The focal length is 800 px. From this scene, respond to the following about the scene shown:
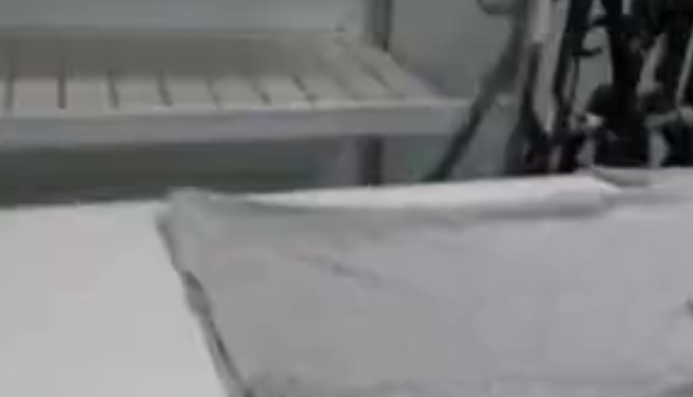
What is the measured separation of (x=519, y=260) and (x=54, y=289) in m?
0.27

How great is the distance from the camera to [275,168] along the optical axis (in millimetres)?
1359

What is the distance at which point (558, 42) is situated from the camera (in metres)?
1.22

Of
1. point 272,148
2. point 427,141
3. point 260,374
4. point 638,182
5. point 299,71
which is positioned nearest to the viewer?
point 260,374

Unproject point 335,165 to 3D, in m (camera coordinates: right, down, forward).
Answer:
(-0.019, -0.052, 1.384)

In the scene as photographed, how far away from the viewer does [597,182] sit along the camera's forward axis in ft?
2.07

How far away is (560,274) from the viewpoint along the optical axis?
0.48 metres

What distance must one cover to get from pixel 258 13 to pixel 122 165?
0.32 metres

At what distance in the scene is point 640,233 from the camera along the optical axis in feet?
1.79

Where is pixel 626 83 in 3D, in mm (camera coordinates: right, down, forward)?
(379, -152, 1116)

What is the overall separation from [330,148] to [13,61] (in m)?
0.52

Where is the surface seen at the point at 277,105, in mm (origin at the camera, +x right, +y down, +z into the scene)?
(-84, -110, 994)

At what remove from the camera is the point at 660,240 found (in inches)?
21.04

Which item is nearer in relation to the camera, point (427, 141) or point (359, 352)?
point (359, 352)

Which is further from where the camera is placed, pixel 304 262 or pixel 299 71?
pixel 299 71

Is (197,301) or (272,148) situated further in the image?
(272,148)

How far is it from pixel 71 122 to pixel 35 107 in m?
0.05

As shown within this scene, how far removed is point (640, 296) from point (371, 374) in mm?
185

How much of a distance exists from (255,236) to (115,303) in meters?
0.11

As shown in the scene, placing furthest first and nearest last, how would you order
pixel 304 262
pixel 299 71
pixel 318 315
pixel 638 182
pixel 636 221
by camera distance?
pixel 299 71, pixel 638 182, pixel 636 221, pixel 304 262, pixel 318 315

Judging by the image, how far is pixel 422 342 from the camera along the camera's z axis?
1.288 feet

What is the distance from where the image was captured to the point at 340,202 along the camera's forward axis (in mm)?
556

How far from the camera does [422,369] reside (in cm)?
37.2
